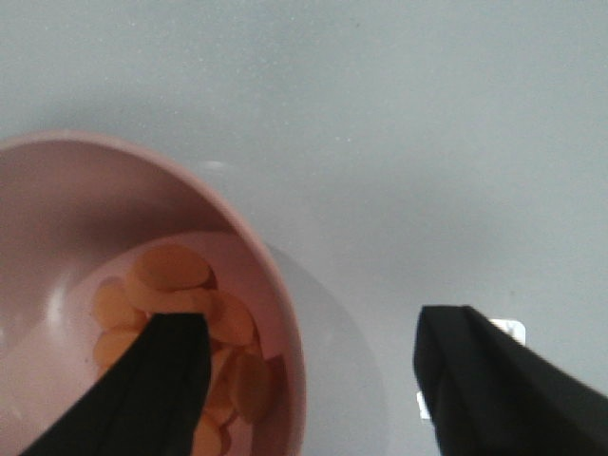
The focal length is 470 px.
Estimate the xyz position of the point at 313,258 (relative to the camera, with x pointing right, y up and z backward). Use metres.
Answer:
(0.004, -0.016, -0.182)

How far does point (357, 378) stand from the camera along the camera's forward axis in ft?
0.594

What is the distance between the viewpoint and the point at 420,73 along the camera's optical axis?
17.6 centimetres

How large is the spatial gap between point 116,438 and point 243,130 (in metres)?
0.128

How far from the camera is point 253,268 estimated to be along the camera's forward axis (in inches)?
6.52

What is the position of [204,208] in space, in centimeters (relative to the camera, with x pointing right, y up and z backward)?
(-3.1, 0.3, -14.9)

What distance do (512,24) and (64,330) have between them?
19.8 centimetres

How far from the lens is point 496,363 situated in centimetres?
8.7

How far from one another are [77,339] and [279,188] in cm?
9.4

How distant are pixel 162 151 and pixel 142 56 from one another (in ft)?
0.125

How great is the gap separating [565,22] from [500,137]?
1.82 inches

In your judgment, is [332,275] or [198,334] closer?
[198,334]

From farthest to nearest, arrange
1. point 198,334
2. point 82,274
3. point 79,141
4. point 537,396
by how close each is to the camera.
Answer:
point 82,274, point 79,141, point 198,334, point 537,396

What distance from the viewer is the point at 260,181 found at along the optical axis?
18.1 cm

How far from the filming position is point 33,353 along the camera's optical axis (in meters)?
0.165

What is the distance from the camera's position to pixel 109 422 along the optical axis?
7.6 centimetres

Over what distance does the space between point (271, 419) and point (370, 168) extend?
96mm

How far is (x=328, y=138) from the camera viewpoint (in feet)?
0.587

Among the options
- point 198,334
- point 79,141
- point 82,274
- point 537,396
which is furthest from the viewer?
point 82,274

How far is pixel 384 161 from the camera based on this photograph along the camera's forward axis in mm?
178

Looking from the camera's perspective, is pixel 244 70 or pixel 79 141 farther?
pixel 244 70

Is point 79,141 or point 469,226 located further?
point 469,226

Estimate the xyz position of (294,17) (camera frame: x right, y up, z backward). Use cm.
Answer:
(-0.3, 7.6, -18.0)
